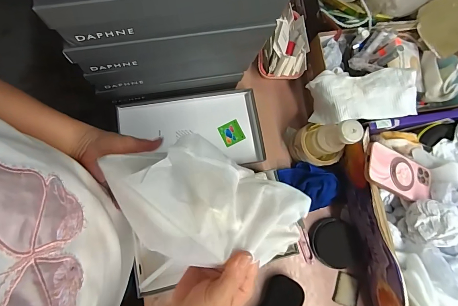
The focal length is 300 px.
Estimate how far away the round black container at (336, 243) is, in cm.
61.6
